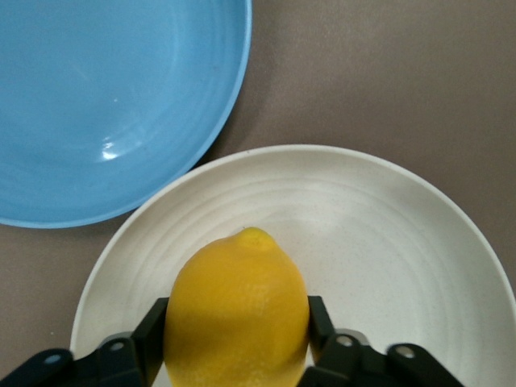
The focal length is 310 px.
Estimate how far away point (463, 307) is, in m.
0.164
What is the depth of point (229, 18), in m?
0.152
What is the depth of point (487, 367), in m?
0.164
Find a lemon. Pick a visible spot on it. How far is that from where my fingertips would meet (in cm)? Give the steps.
Where the fingertips would meet: at (239, 308), depth ≈ 16.4 cm
Lemon: at (237, 320), depth ≈ 11.5 cm
Ahead = object depth − fingertip depth = 11.5 − 16.4 = -4.9 cm
Right of the fingertips ≈ 0.2 cm
Down from the fingertips ≈ -1.3 cm
Total distance = √(ahead² + right² + down²) = √((-4.9)² + 0.2² + (-1.3)²) = 5.1 cm
